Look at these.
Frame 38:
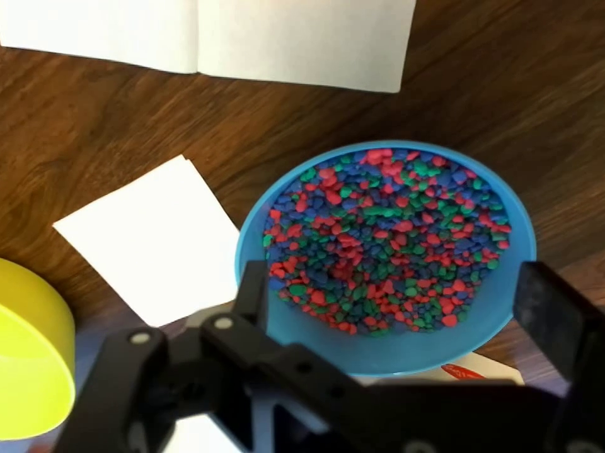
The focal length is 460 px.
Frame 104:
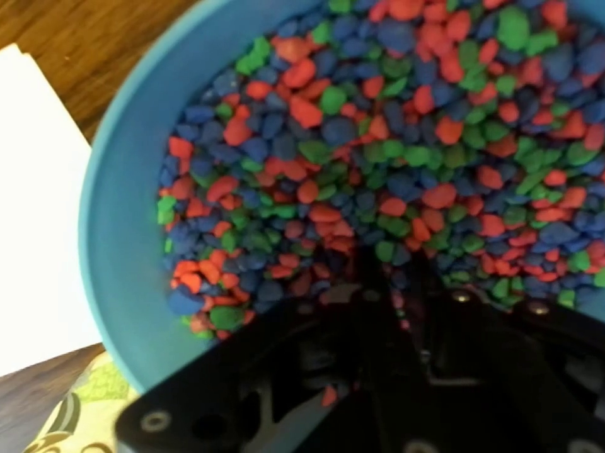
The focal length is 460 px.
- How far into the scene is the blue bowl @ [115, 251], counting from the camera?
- 0.130 m
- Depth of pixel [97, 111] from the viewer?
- 0.170 m
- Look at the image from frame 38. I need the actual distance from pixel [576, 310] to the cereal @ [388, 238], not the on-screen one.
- 0.176 m
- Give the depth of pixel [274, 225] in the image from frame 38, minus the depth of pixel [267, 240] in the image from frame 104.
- 0.133 m
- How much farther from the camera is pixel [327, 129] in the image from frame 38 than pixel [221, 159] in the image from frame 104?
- 0.160 m
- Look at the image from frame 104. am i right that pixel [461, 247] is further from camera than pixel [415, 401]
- yes
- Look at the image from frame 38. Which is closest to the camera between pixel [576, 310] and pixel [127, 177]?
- pixel [576, 310]
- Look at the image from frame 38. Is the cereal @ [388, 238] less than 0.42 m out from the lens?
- yes
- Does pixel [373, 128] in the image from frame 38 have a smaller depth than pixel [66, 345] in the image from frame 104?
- no
